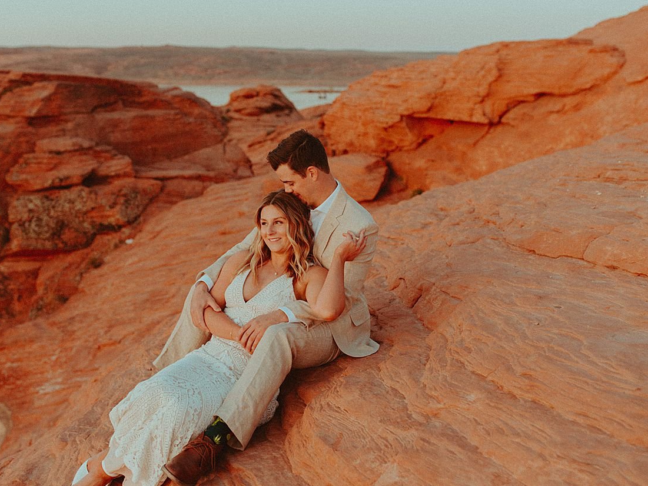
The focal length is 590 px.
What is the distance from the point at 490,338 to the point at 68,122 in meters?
13.6

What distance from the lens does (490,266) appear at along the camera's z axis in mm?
5337

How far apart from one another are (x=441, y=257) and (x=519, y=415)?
3.01m

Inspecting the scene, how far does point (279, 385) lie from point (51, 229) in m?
12.1

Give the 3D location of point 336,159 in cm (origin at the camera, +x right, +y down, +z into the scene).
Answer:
(31, -205, 1440)

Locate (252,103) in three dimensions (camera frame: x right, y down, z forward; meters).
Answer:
(-2.52, -4.89, 20.40)

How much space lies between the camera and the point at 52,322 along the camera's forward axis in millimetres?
11437

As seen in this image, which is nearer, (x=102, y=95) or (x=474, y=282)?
(x=474, y=282)

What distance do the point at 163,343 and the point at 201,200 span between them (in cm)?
794

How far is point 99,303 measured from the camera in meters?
11.5

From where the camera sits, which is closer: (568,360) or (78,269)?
(568,360)

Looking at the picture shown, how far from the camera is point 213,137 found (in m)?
17.3

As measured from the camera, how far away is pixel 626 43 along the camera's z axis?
11.4 m

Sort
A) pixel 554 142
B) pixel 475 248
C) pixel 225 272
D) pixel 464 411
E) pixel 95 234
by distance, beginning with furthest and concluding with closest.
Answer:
pixel 95 234, pixel 554 142, pixel 475 248, pixel 225 272, pixel 464 411

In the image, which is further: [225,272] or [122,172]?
[122,172]

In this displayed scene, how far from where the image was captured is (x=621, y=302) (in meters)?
4.12

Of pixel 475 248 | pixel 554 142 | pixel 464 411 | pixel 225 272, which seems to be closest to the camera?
pixel 464 411

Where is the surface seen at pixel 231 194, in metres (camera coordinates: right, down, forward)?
(-2.26, -1.18, 14.14)

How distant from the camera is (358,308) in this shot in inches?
168

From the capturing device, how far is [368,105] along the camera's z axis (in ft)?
47.2

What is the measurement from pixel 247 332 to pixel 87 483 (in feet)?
4.67

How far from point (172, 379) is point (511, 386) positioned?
6.57 ft

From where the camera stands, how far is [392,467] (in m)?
3.08
